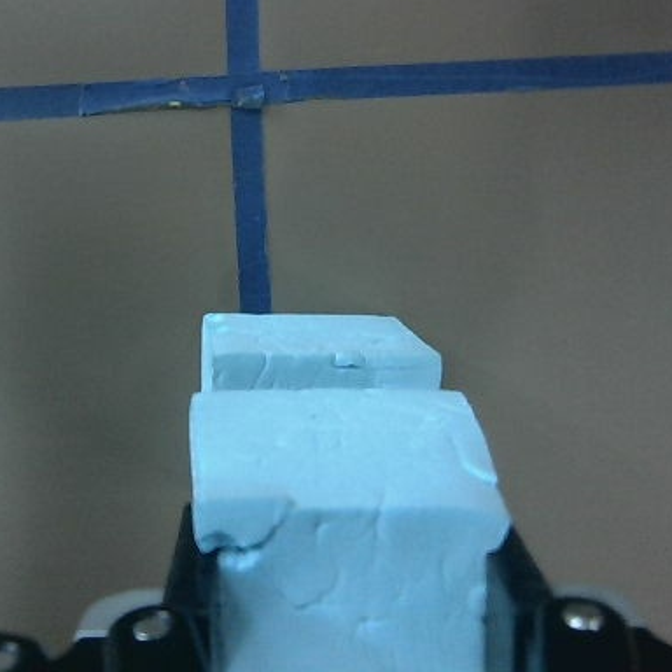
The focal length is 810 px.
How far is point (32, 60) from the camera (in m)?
0.245
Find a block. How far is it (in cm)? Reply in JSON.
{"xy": [275, 349], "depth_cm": 21.9}
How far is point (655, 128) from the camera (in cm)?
26.0
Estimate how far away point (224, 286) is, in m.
0.256
